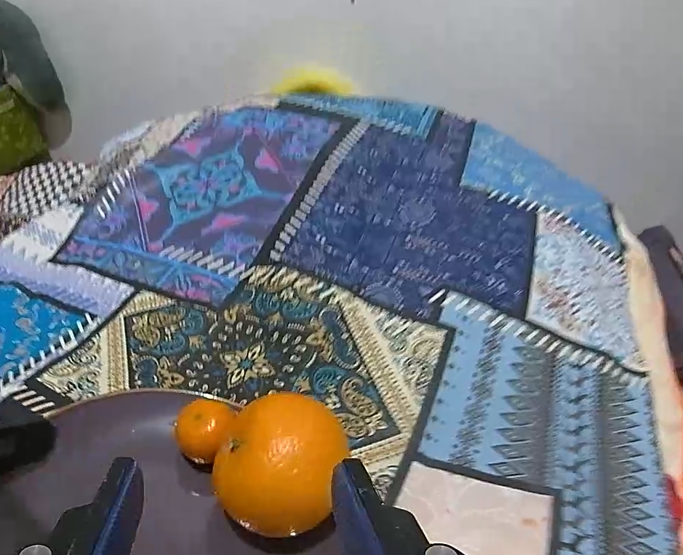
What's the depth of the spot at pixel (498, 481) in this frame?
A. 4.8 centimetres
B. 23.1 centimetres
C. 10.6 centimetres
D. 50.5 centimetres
B. 23.1 centimetres

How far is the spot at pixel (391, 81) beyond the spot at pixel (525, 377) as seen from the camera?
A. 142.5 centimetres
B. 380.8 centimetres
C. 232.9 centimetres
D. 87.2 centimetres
D. 87.2 centimetres

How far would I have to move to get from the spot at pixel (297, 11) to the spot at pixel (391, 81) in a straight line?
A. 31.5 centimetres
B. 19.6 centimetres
A. 31.5 centimetres

